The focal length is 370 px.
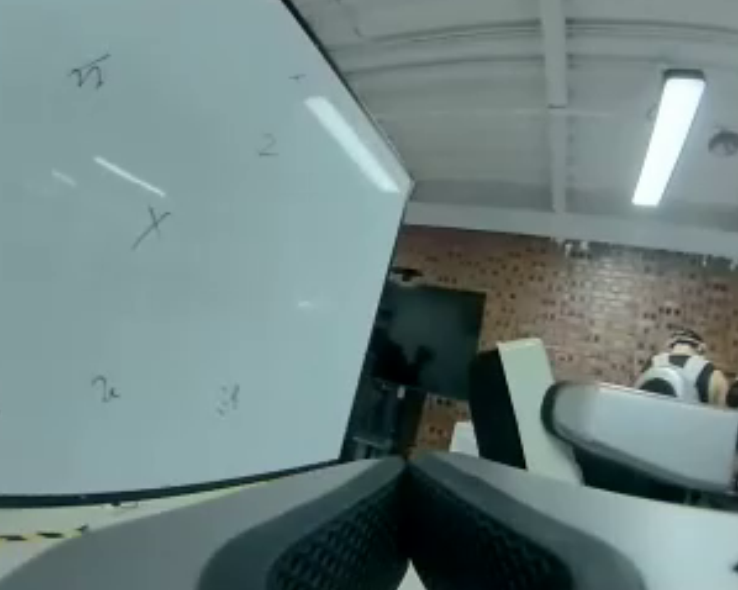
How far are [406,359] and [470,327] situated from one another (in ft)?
1.471

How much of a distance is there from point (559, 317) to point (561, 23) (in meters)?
2.017

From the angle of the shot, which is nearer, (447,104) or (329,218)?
(329,218)

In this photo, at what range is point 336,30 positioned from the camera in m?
1.908

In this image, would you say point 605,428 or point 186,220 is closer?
point 605,428

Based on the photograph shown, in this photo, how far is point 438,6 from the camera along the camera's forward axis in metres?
1.553

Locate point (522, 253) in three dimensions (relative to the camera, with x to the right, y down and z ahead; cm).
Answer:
(124.4, -33.9, 286.3)

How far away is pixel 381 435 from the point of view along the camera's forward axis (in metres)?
2.656

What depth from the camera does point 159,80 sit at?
0.442 meters

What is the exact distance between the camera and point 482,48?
5.662ft

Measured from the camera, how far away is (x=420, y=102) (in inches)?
91.68

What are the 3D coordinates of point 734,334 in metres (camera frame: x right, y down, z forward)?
(2.644, 0.320, 2.001)

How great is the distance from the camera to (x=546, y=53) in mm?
1452

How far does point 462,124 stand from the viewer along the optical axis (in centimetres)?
240.1

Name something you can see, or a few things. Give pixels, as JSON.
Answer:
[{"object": "whiteboard", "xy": [28, 216]}]

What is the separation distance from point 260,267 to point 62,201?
13.77 inches

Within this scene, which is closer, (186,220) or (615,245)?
(186,220)

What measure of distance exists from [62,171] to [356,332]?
2.474ft
